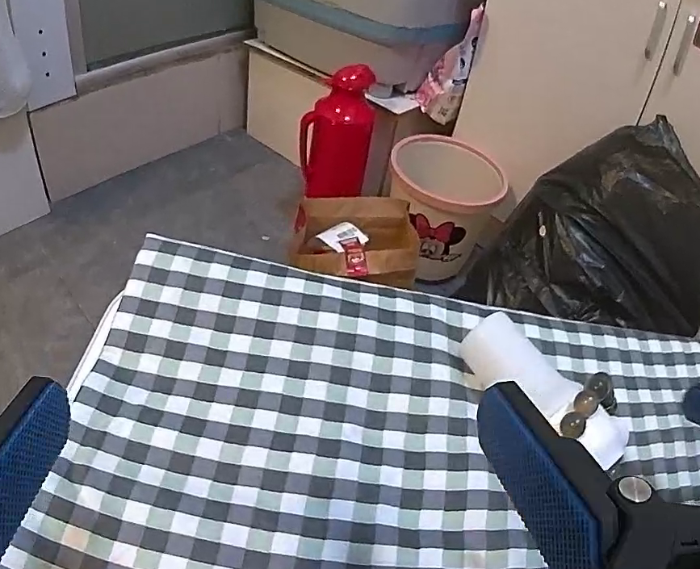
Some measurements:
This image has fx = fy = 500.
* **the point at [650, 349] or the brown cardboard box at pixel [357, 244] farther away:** the brown cardboard box at pixel [357, 244]
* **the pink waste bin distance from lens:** 33.8 in
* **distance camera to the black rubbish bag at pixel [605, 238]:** 28.2 in
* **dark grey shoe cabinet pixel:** no dark grey shoe cabinet visible
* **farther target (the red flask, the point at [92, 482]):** the red flask
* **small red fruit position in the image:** can't see any small red fruit
